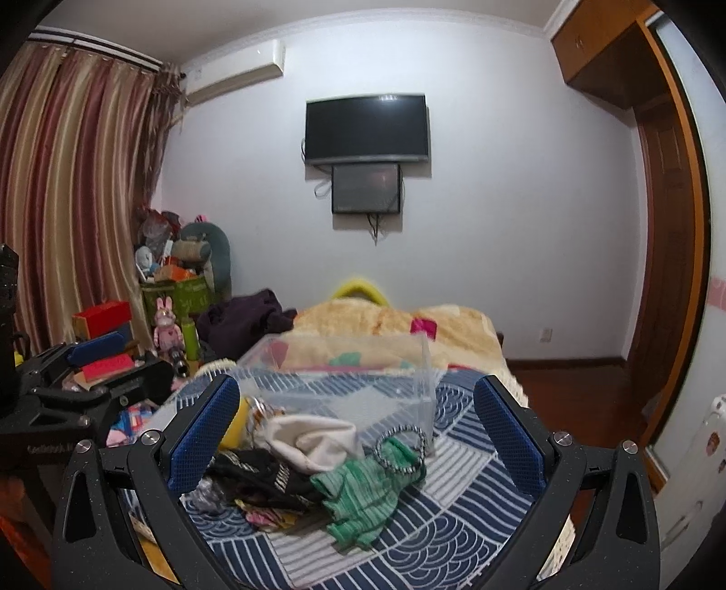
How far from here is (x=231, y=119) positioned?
5.142 feet

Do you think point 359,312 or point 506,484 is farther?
point 359,312

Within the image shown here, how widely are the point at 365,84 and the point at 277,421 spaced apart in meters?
1.867

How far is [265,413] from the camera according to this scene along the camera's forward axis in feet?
0.787

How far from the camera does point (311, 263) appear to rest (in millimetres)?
1730

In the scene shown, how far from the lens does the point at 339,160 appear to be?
147.1 cm

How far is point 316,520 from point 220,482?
0.098m

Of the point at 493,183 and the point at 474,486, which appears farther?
the point at 493,183

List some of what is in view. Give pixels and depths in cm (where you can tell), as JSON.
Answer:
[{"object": "beaded bracelet", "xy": [402, 452]}, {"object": "green cloth", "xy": [363, 490], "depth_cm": 18.4}]

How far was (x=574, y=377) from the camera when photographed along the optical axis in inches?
57.30

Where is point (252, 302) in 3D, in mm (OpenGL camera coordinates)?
(-345, -4, -912)

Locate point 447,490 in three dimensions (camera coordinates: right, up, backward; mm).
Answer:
(88, -179, -212)

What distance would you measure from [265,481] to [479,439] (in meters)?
0.225

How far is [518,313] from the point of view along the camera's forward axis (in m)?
1.561

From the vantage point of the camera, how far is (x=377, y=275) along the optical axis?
167.3 centimetres

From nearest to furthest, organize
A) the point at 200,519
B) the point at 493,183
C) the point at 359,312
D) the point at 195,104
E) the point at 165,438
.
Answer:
the point at 165,438 → the point at 200,519 → the point at 359,312 → the point at 493,183 → the point at 195,104

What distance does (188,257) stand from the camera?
64.25 inches

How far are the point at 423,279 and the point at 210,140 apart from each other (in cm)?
181.8
